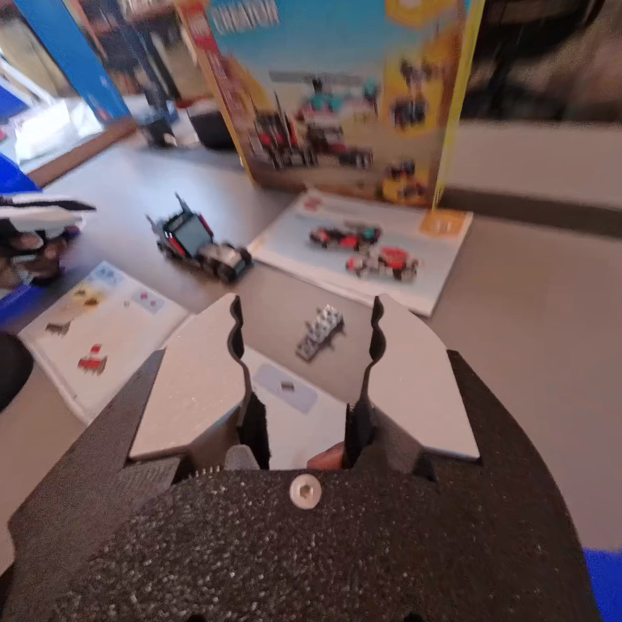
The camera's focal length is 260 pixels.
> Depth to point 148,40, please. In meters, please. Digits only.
2.166
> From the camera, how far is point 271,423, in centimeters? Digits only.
19.2
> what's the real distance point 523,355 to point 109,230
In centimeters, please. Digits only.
54.0
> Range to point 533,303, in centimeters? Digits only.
20.1
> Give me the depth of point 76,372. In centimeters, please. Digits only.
25.9
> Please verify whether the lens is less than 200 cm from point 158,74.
No
